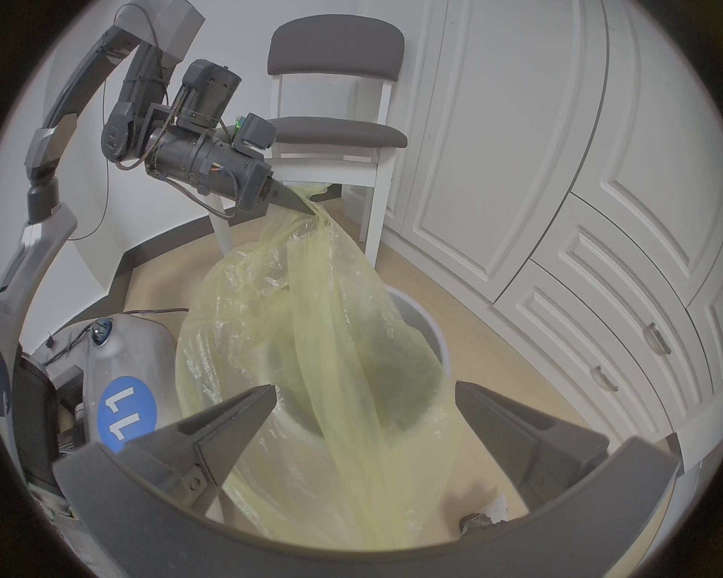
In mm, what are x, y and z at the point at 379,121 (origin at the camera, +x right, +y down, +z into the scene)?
(55, -504, 476)

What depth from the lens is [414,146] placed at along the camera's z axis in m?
0.498

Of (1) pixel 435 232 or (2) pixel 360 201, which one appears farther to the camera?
(2) pixel 360 201

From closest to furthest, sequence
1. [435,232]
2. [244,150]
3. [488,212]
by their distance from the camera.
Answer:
[244,150]
[488,212]
[435,232]

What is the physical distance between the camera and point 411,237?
26.41 inches

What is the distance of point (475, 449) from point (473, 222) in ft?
1.835

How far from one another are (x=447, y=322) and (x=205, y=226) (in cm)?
106.5

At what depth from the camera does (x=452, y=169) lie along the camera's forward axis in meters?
0.448

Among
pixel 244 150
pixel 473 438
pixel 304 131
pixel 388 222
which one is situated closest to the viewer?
pixel 244 150

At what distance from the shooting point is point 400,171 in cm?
58.6

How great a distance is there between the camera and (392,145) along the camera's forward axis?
243mm

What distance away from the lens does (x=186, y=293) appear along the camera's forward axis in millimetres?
517

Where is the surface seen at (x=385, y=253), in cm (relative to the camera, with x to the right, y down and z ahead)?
(9.8, -14.4, 77.1)

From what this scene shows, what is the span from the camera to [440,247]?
595mm

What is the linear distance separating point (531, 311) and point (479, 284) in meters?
0.166

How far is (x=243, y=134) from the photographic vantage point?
0.468 ft

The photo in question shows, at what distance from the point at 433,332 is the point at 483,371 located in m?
0.369

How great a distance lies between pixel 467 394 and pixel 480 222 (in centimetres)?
51.3

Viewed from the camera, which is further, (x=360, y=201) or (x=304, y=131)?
(x=360, y=201)

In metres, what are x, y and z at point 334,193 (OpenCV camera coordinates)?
(-0.159, -0.569, 1.084)

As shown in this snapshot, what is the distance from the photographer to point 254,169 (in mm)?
149

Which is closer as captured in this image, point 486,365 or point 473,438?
point 473,438

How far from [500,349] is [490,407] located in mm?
596
